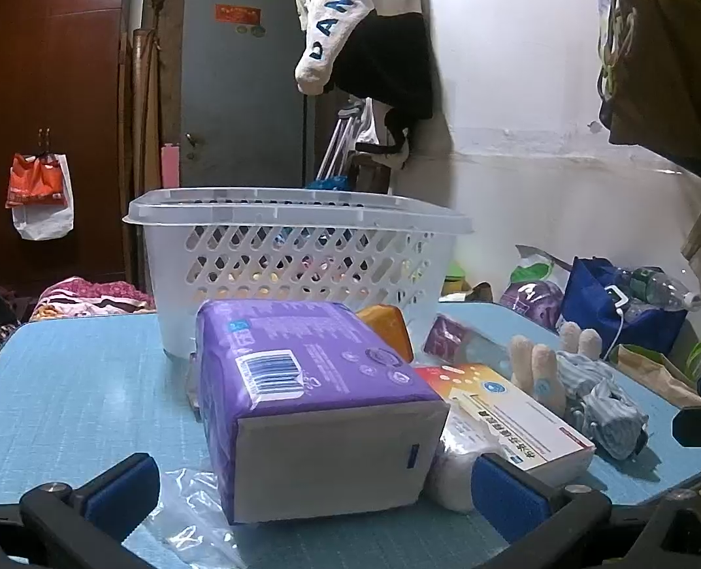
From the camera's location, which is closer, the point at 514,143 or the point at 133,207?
the point at 133,207

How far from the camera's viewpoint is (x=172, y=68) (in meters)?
2.557

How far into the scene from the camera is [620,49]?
1.868 ft

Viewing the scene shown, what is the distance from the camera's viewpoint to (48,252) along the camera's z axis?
7.177 ft

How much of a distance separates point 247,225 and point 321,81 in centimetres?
118.0

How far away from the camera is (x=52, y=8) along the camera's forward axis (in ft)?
6.143

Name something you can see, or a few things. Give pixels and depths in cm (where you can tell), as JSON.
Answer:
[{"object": "orange bottle", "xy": [387, 328]}, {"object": "blue table", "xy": [72, 393], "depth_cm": 31.2}, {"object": "wall", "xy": [489, 58], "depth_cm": 128.1}, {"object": "white plastic basket", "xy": [297, 260], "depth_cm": 37.7}, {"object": "purple tissue pack", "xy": [315, 400], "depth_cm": 18.7}, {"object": "crumpled clear wrapper", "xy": [196, 511]}]

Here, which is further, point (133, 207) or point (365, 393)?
point (133, 207)

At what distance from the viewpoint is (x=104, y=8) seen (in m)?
1.990

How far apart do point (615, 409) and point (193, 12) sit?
2.944 metres

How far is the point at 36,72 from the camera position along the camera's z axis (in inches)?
76.32

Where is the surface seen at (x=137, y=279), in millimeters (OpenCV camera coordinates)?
(-1181, -50, 2547)

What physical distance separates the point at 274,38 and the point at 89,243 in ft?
5.254

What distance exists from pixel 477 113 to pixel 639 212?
63.4 centimetres

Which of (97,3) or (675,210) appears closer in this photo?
(675,210)

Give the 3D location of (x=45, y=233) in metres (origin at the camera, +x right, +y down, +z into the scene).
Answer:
(-1.509, -0.303, 2.095)

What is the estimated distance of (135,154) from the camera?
251.1cm

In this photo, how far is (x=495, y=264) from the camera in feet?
4.371
